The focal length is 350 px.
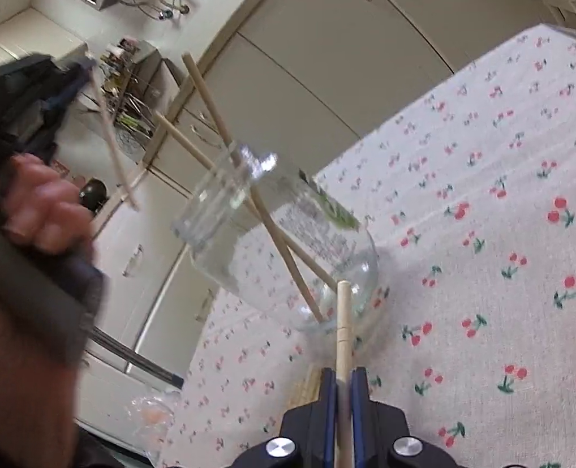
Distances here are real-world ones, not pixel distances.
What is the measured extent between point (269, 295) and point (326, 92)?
3.065ft

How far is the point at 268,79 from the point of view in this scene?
1.024 metres

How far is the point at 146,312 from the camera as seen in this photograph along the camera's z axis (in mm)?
1200

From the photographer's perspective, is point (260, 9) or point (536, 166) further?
point (260, 9)

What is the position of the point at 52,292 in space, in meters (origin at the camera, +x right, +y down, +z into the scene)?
(-0.098, 0.018, 0.118)

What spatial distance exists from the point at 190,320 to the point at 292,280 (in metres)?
1.191

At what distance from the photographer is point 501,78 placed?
0.765 ft

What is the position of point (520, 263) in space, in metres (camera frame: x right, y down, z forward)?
(0.101, 0.010, 0.129)

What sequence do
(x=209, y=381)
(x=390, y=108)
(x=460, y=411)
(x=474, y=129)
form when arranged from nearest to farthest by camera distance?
1. (x=460, y=411)
2. (x=474, y=129)
3. (x=209, y=381)
4. (x=390, y=108)

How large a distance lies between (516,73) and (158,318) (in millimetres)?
1275

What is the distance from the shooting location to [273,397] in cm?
22.2

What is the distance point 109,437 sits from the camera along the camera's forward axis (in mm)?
907

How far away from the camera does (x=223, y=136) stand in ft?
0.633

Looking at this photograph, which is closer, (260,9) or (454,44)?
(454,44)

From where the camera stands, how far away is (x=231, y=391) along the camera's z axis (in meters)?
0.276

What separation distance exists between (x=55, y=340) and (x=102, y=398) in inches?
43.50

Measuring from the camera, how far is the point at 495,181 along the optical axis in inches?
6.80

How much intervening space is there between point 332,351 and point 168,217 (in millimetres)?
1336

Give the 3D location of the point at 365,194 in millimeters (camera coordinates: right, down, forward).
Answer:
(67, -36, 303)

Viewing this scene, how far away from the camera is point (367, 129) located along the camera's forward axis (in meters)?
1.055

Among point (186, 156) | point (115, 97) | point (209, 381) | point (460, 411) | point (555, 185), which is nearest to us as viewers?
point (460, 411)

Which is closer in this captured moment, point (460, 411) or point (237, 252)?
point (460, 411)
